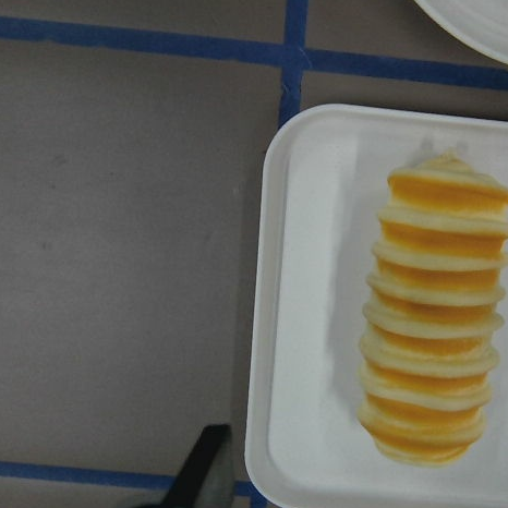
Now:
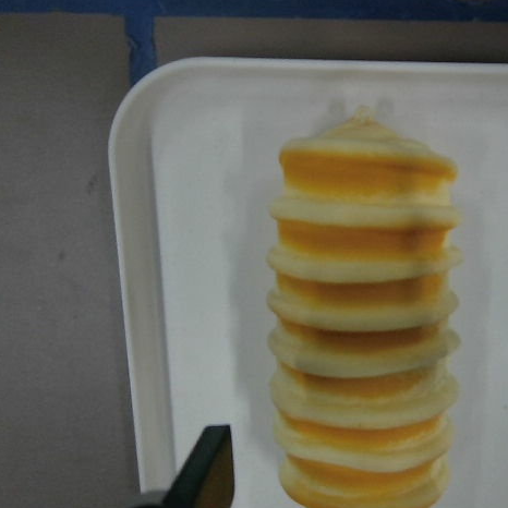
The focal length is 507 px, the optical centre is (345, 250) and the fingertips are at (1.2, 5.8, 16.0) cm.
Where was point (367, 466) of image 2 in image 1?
[434, 405]
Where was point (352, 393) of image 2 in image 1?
[428, 351]
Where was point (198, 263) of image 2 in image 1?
[310, 251]
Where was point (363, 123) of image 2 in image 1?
[450, 160]
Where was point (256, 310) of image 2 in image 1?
[351, 289]
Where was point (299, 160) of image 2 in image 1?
[408, 183]
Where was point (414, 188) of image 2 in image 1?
[487, 208]
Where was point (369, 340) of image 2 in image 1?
[445, 313]
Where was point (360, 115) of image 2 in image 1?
[448, 153]
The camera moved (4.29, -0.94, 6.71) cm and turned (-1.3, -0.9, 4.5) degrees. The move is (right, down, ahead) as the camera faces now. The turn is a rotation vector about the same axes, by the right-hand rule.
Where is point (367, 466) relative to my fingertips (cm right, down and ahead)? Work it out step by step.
Same point in image 1: (434, 405)
Lens distortion: small
With the camera's turn undone = (434, 405) rotated by (1.3, 0.9, -4.5) degrees = (453, 385)
Parallax in x = 453 − 367 = 86 px
Pixels from centre = 453 − 345 = 108 px
Depth = (focal length × move right − pixels from centre × move ahead) ÷ parallax = (507 × 4.29 − 108 × 6.71) ÷ 86 = (2175.03 − 724.68) ÷ 86 = 1450.35 ÷ 86 = 16.9 cm
Right of the camera = (x − centre x) × depth ÷ focal length = (367 − 345) × 16.9 ÷ 507 = 0.7 cm
Down from the camera = (y − centre y) × depth ÷ focal length = (466 − 250) × 16.9 ÷ 507 = 7.2 cm
Offset = (right, down, depth) − fingertips = (0.7, 7.2, 16.9) − (1.2, 5.8, 16.0) = (-0.5, 1.4, 0.9) cm
If I closed now, would that point be between the fingertips? maybe
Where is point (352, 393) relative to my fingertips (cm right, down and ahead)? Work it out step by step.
Same point in image 1: (428, 351)
Lens distortion: small
With the camera's turn undone = (428, 351) rotated by (1.3, 0.9, -4.5) degrees = (443, 332)
Parallax in x = 443 − 352 = 91 px
Pixels from centre = 443 − 345 = 98 px
Depth = (focal length × move right − pixels from centre × move ahead) ÷ parallax = (507 × 4.29 − 98 × 6.71) ÷ 91 = (2175.03 − 657.58) ÷ 91 = 1517.45 ÷ 91 = 16.7 cm
Right of the camera = (x − centre x) × depth ÷ focal length = (352 − 345) × 16.7 ÷ 507 = 0.2 cm
Down from the camera = (y − centre y) × depth ÷ focal length = (393 − 250) × 16.7 ÷ 507 = 4.7 cm
Offset = (right, down, depth) − fingertips = (0.2, 4.7, 16.7) − (1.2, 5.8, 16.0) = (-1.0, -1.1, 0.7) cm
If I closed now, would that point be between the fingertips? maybe
